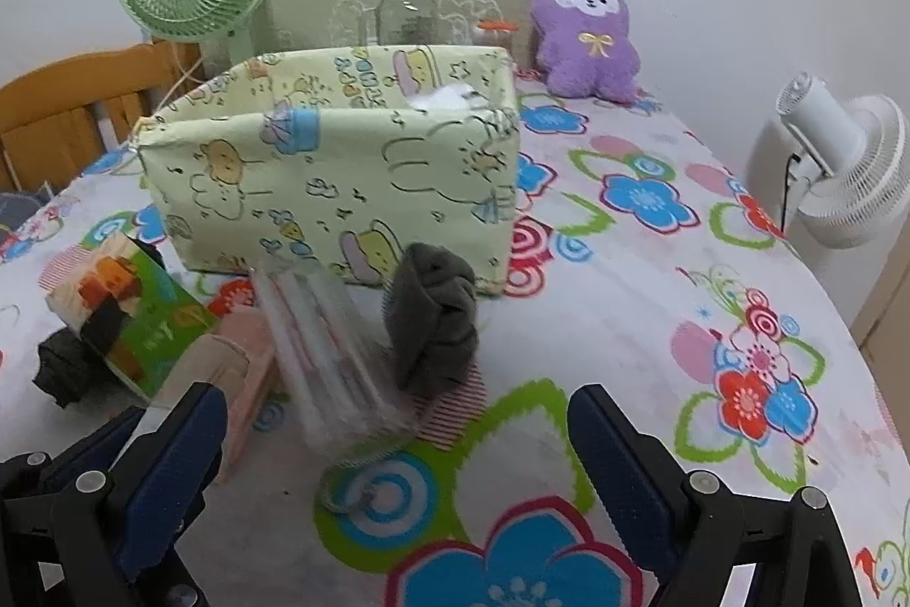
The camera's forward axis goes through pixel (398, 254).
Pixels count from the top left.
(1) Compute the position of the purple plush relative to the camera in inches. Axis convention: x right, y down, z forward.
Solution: (9.0, -10.1, 18.0)
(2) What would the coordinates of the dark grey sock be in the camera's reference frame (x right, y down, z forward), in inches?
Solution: (0.5, 0.5, 6.1)
